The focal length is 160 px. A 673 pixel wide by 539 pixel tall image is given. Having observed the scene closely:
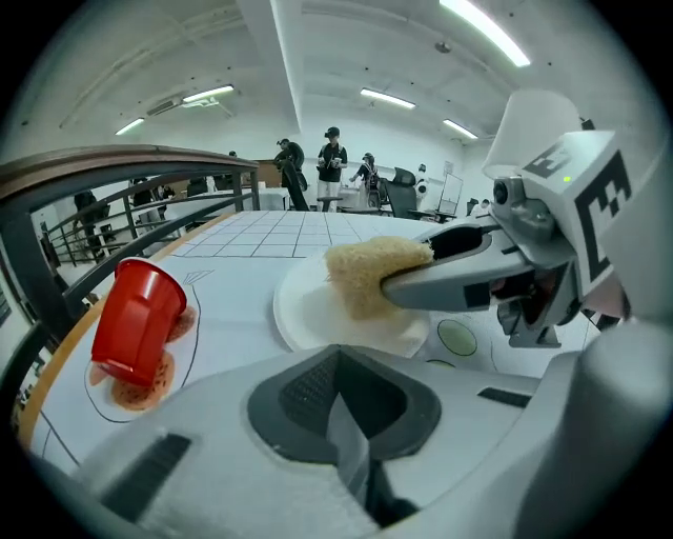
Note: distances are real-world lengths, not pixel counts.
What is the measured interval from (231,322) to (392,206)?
1.628 metres

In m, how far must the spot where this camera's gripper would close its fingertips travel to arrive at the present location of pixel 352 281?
0.046

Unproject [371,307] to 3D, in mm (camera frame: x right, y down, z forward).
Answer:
(31, 35, 132)

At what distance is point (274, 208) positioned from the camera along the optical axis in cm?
136.9

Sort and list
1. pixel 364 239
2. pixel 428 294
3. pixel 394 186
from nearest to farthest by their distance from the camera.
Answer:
pixel 428 294 → pixel 364 239 → pixel 394 186

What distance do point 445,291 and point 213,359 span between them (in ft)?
0.589

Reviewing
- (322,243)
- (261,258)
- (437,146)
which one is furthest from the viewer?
(437,146)

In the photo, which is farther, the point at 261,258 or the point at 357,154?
the point at 357,154

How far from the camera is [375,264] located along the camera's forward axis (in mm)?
117

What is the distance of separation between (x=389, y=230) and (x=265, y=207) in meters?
1.264

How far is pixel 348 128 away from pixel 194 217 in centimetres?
488.1

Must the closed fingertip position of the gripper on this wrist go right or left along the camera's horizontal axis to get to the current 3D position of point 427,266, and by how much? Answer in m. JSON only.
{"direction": "right", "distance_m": 0.057}

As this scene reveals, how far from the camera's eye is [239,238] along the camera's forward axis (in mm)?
306

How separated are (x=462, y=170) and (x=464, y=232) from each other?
289.62 inches

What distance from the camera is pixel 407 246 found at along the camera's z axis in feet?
0.356

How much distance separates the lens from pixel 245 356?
105mm

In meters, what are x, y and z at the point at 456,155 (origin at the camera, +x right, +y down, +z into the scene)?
(4.352, -4.054, 4.182)

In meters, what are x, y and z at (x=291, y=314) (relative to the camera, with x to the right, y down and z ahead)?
(-0.042, 0.045, 0.145)

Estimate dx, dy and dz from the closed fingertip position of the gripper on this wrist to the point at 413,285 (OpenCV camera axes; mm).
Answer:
(46, -41, -7)

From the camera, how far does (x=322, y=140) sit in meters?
3.672

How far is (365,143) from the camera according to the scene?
3.833 metres

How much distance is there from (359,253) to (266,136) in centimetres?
516.8

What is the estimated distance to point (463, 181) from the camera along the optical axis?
460.2 cm

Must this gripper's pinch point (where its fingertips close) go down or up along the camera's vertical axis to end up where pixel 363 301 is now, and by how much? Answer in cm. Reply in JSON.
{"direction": "up", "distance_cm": 2.5}

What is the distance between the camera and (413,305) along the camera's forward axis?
109mm
